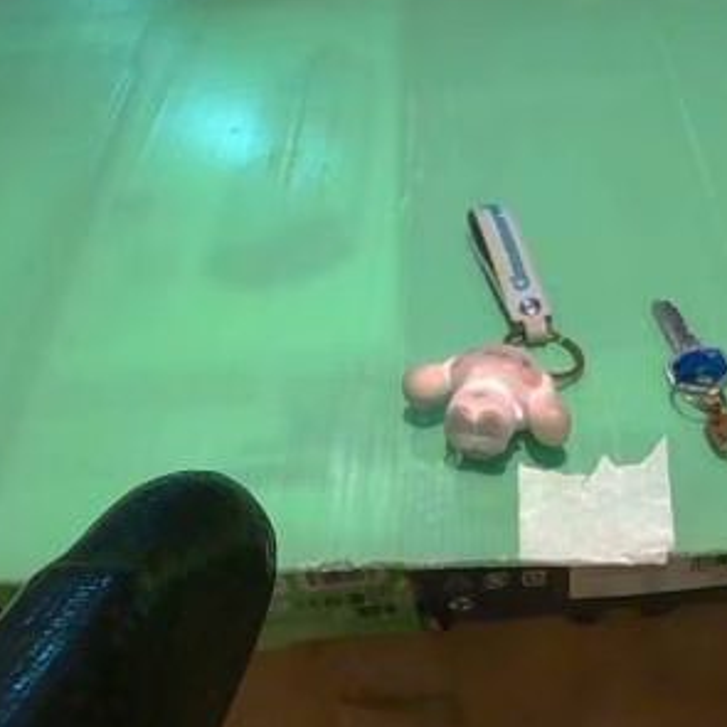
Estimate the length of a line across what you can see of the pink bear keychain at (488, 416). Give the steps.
Actual size ≈ 3.3 cm
Opposite edges: (478, 350), (495, 455)
Size in pixels = √((495 − 478)² + (455 − 350)²) = 106 px
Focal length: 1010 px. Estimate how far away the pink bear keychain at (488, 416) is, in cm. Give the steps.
Depth = focal length × actual size / size in pixels = 1010 × 3.3 / 106 = 31.4 cm
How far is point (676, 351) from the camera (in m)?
0.338
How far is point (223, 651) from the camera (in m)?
0.089
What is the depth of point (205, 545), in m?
0.088
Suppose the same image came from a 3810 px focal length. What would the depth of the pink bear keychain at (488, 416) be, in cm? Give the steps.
Depth = focal length × actual size / size in pixels = 3810 × 3.3 / 106 = 118.6 cm
